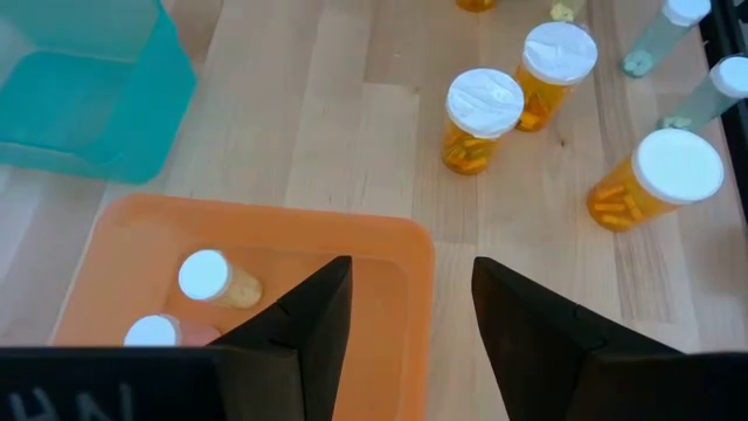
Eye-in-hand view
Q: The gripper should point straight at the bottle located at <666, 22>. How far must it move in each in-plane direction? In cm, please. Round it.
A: 19cm right and 9cm up
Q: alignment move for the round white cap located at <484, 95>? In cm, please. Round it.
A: 5cm right and 5cm up
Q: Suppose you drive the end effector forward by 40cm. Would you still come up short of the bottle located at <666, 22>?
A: no
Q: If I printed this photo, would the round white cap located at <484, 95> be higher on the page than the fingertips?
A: yes
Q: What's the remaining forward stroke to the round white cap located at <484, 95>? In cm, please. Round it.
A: about 14cm
